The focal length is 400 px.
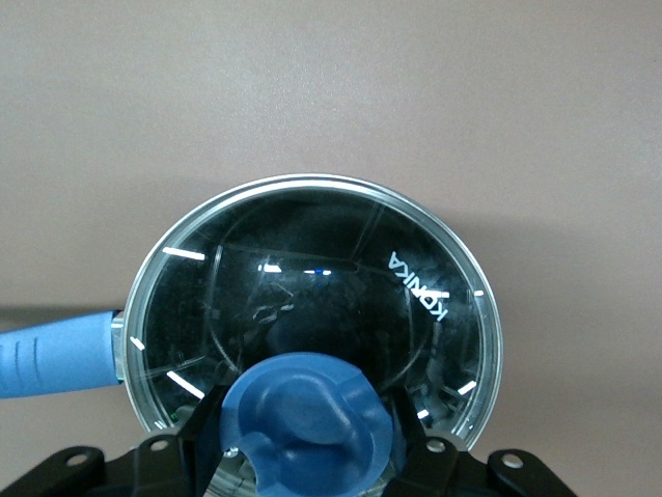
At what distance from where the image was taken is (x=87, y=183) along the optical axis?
0.252 metres

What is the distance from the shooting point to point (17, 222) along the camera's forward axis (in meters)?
0.257

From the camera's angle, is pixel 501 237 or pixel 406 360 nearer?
pixel 406 360

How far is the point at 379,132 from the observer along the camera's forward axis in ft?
0.804

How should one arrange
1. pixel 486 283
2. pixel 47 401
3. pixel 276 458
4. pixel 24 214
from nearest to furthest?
pixel 276 458 → pixel 486 283 → pixel 24 214 → pixel 47 401

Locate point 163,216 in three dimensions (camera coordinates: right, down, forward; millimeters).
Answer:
(-107, -20, 256)

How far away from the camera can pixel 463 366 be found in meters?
0.191

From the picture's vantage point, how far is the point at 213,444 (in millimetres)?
137

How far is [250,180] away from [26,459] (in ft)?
0.869

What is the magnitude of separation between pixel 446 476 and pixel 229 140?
0.213 meters

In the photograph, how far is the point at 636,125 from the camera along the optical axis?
9.56 inches

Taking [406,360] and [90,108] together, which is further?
[90,108]

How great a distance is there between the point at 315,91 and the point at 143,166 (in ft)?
0.380

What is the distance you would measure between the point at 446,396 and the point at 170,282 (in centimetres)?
14.3

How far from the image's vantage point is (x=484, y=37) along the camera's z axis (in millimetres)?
233

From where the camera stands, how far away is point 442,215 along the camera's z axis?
25.5cm

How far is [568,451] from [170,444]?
300mm

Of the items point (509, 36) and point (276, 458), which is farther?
point (509, 36)

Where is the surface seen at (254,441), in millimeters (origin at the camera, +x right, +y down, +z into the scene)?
(-25, 65, 133)

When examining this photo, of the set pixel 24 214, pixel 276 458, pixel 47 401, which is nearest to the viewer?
pixel 276 458

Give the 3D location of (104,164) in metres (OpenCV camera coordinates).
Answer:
(-0.141, -0.052, 0.250)

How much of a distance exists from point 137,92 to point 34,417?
0.239m

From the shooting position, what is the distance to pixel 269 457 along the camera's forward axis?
0.133 meters
